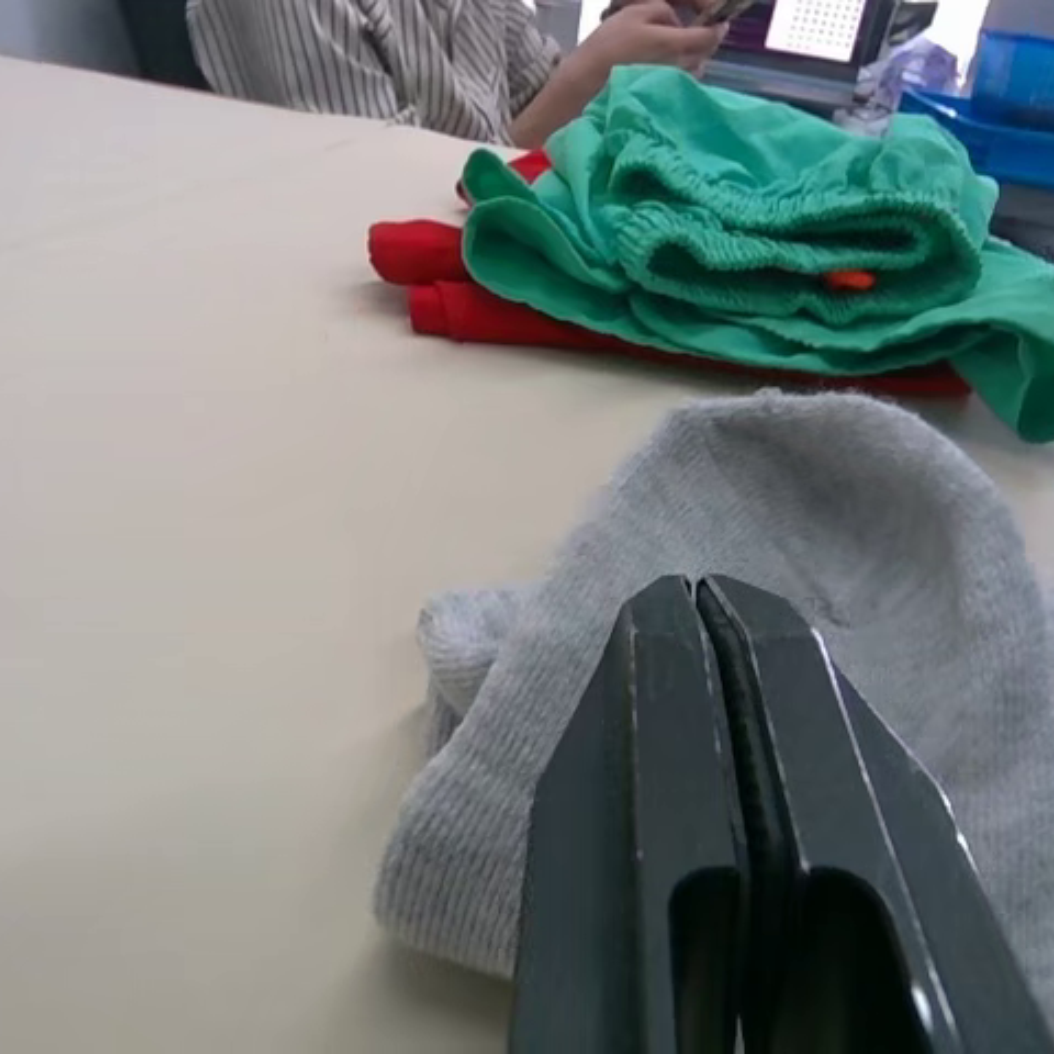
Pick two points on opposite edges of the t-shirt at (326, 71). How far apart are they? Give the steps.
True span ≈ 34.5 cm
Edge pixels: (203, 71), (550, 71)
Span in the image = 550 - 203 = 347 px
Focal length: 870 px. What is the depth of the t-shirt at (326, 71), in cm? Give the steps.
Depth = focal length · true span / span in the image = 870 · 34.5 / 347 = 86.5 cm
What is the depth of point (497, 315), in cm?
29.8
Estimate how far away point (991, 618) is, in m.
0.11
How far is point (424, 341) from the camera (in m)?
0.30
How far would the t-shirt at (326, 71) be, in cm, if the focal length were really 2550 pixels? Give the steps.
Depth = focal length · true span / span in the image = 2550 · 34.5 / 347 = 253.5 cm
